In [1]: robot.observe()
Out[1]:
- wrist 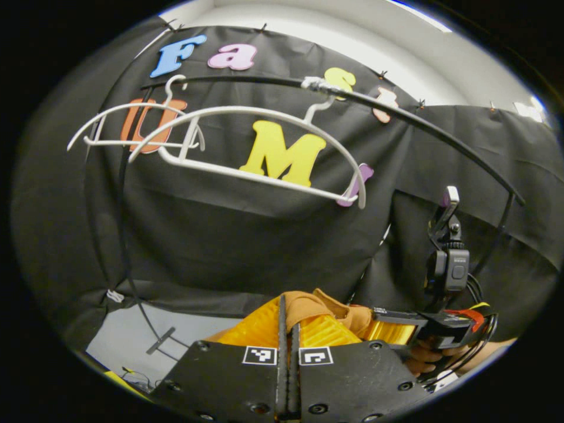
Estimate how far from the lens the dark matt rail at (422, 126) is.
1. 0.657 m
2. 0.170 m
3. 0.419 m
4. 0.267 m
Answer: 2
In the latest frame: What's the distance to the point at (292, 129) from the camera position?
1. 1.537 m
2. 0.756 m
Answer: 2
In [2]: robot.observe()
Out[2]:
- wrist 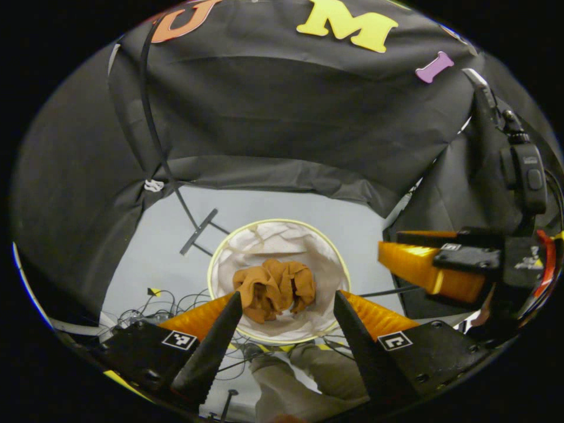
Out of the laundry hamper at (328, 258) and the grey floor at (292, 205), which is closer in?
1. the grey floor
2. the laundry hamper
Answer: 2
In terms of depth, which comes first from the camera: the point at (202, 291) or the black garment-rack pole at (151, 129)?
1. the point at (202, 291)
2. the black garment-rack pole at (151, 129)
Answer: 2
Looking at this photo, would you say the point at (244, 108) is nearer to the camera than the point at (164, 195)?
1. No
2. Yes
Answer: 2
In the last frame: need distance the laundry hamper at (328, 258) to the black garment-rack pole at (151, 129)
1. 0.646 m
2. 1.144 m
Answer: 1
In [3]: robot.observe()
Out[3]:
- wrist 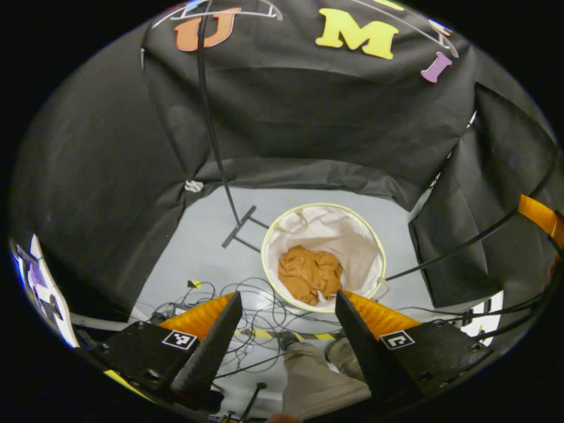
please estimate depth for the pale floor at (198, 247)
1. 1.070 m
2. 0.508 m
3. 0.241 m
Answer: 1
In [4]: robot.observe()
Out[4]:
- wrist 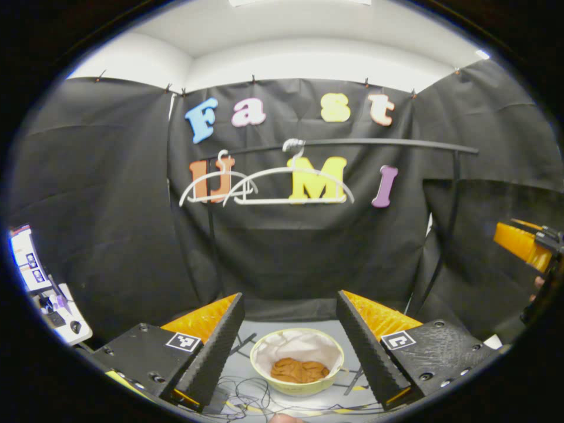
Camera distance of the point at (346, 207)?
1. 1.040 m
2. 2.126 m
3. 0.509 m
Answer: 1
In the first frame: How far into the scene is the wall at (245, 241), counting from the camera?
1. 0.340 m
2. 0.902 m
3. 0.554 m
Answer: 2
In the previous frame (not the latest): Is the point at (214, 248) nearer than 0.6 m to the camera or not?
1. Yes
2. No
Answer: 2
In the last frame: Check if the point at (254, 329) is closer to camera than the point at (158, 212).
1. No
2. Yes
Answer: 1
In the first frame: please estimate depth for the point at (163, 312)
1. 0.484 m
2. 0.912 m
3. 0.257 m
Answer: 2
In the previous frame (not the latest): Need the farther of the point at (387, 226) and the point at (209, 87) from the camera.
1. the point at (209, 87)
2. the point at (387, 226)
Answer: 2
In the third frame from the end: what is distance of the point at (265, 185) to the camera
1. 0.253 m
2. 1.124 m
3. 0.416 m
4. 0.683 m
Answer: 2
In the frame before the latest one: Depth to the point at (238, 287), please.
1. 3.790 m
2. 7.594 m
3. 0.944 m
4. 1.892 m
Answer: 3
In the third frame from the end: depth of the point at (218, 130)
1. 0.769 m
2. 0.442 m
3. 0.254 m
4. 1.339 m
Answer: 1
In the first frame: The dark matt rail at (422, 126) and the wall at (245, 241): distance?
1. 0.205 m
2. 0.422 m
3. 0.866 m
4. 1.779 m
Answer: 3
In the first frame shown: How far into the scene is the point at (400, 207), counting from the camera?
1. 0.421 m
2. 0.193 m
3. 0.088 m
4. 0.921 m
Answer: 4
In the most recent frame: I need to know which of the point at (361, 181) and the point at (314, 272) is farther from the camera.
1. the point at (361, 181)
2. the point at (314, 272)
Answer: 2
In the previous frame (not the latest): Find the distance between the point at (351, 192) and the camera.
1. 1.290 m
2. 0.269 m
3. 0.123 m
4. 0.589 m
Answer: 1
